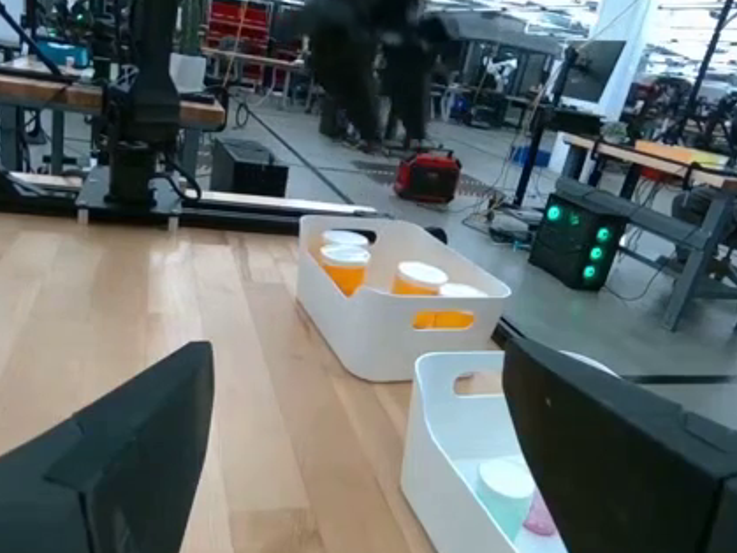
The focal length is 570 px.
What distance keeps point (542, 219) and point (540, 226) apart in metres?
0.045

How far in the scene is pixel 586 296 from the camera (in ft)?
10.583

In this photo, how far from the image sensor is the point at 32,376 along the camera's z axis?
1.207ft

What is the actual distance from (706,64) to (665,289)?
4.433 feet

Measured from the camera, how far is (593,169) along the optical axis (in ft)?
11.347

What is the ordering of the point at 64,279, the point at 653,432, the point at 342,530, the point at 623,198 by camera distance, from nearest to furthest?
the point at 653,432 < the point at 342,530 < the point at 64,279 < the point at 623,198

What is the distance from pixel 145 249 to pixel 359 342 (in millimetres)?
301

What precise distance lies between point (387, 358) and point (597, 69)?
11.383 ft

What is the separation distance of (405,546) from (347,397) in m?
0.141

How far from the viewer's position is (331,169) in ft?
13.900

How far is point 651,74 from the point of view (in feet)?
12.485

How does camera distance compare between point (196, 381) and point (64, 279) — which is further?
point (64, 279)

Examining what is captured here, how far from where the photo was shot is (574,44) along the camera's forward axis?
3.478 m

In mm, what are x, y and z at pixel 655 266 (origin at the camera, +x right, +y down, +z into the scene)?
(1653, -56, 3437)

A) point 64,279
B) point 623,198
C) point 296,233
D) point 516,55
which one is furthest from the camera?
point 516,55

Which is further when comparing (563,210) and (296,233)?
(563,210)

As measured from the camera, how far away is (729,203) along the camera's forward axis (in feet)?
9.149

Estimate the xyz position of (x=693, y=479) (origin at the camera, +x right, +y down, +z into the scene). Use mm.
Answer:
(35, 22, 64)

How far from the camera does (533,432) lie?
3.89 inches

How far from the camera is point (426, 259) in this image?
0.604m

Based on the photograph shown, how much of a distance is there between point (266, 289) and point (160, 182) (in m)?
0.292

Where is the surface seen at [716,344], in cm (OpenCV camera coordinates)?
(171.8, 33.6, 296.1)

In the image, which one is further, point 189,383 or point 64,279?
point 64,279
